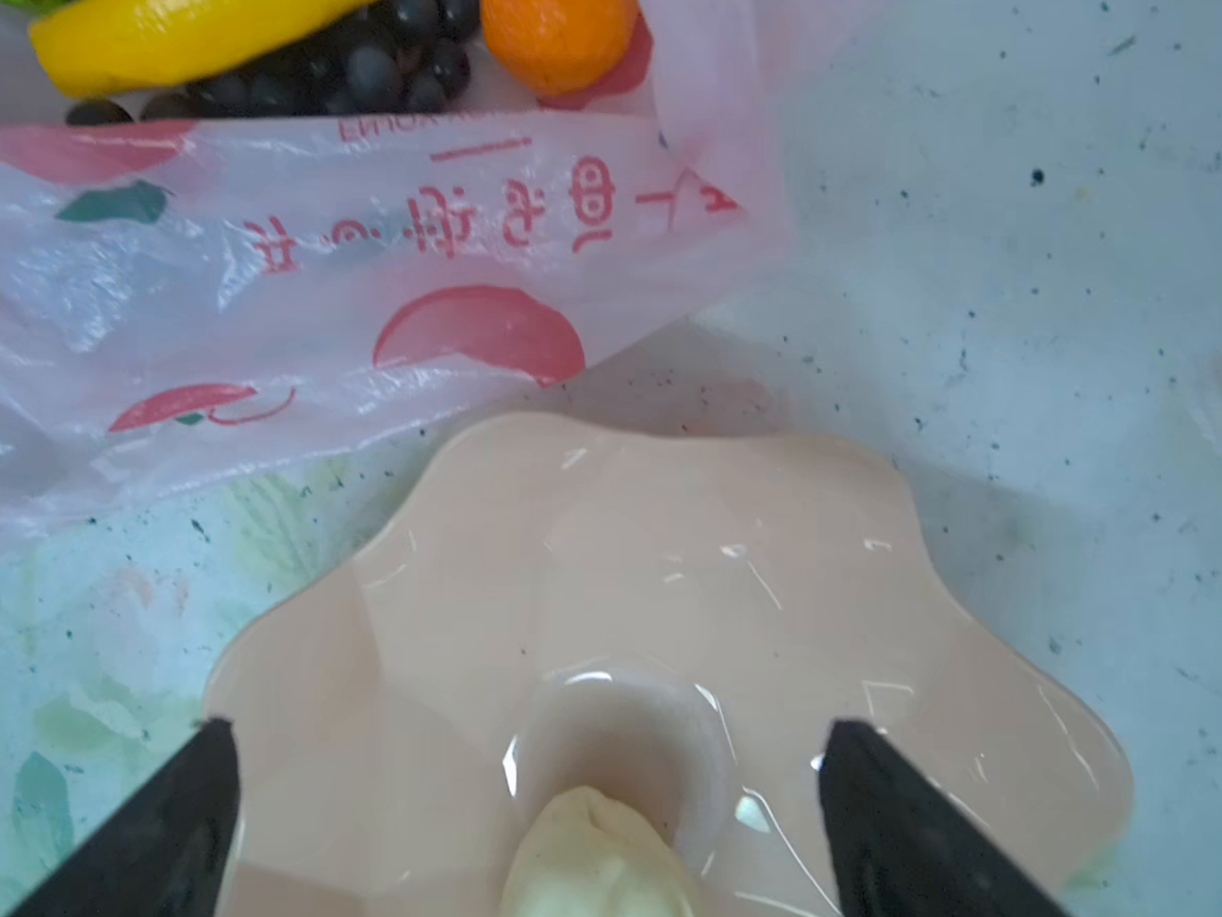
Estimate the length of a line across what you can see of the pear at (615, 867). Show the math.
Physical size ≈ 5.0 cm
Endpoints: (510, 867), (684, 867)
Size in pixels = 684 - 510 = 174 px
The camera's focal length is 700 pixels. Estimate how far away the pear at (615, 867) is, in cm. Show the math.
Depth = focal length · physical size / size in pixels = 700 · 5.0 / 174 = 20.1 cm
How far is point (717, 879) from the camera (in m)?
0.247
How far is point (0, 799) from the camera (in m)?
0.260
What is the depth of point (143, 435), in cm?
20.1
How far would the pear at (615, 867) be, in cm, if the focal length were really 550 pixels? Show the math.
Depth = focal length · physical size / size in pixels = 550 · 5.0 / 174 = 15.8 cm
